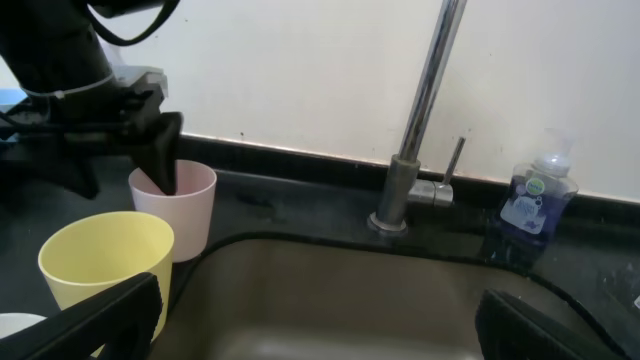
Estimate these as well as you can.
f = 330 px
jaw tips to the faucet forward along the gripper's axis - 28.5 centimeters.
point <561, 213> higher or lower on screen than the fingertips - Higher.
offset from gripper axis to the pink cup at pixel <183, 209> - Left: 12.2 centimeters, down: 8.0 centimeters.
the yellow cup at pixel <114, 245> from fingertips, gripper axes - Left: 15.7 centimeters, down: 8.2 centimeters, forward: 12.2 centimeters.
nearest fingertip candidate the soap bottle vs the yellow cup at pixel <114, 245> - The yellow cup.
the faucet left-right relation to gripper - Right.
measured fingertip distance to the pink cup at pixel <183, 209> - 22.4 centimeters.
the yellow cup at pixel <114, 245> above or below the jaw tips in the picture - Above.
